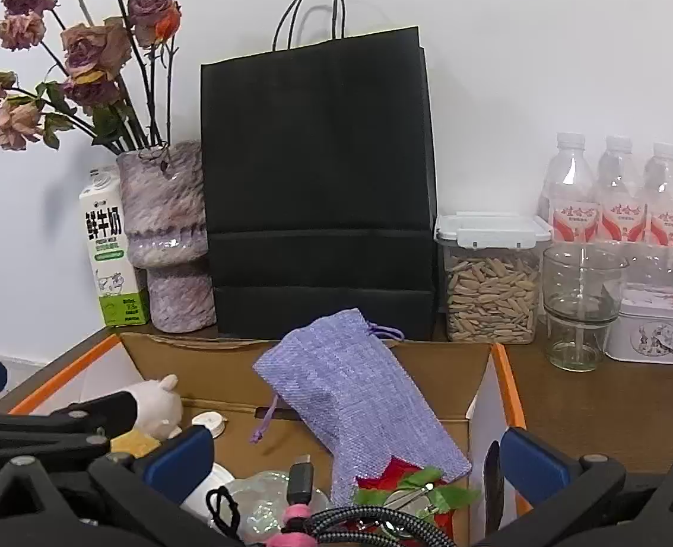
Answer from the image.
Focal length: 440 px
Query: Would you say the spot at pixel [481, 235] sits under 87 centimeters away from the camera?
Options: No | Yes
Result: Yes
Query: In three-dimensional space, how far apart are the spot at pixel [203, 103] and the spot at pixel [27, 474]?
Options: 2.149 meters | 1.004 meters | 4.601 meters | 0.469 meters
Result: 0.469 meters
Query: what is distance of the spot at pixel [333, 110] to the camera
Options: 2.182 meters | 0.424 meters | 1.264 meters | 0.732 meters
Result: 0.424 meters
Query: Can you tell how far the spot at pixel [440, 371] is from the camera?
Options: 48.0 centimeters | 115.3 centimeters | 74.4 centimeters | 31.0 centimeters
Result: 31.0 centimeters
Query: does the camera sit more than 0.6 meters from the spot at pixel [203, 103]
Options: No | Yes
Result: No
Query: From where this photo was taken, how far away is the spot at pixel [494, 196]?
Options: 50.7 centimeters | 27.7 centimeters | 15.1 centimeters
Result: 50.7 centimeters
